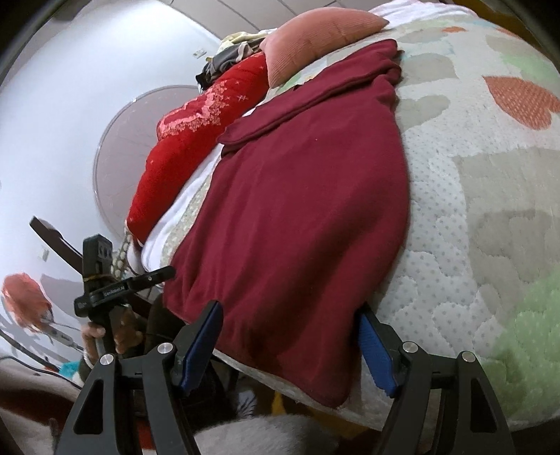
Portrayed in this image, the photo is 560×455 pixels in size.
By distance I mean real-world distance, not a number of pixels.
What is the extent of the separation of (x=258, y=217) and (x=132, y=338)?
0.926ft

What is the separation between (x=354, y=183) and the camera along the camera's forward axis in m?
0.134

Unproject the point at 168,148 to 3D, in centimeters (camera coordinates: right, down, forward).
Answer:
(-34.7, -25.5, 59.1)

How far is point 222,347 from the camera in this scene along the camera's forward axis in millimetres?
149

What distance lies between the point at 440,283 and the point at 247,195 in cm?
21.9

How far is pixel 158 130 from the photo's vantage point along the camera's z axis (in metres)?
0.712

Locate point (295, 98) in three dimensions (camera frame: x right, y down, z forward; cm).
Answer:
(2.7, -22.4, 32.9)

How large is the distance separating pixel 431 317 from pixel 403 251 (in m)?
0.039

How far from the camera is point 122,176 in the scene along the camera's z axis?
1203 millimetres

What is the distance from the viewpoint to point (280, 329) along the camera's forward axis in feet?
0.414

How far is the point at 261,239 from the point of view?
18.6 centimetres

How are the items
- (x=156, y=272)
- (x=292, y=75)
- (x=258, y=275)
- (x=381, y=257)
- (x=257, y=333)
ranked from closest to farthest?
(x=381, y=257) < (x=257, y=333) < (x=258, y=275) < (x=156, y=272) < (x=292, y=75)

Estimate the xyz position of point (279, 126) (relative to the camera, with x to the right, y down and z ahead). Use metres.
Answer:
(-0.001, -0.163, 0.327)

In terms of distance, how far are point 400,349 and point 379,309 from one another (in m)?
0.034

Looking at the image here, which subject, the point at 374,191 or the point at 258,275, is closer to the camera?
the point at 374,191

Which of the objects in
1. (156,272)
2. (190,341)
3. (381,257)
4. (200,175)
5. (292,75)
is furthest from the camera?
(200,175)

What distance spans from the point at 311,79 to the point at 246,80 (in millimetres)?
350

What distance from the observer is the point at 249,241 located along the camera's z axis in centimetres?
19.4

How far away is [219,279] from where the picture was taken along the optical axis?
20.2 cm

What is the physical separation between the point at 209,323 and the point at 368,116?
7.82 inches

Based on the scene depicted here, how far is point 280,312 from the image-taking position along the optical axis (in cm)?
12.7

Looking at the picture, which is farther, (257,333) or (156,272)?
(156,272)

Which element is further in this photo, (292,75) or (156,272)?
(292,75)
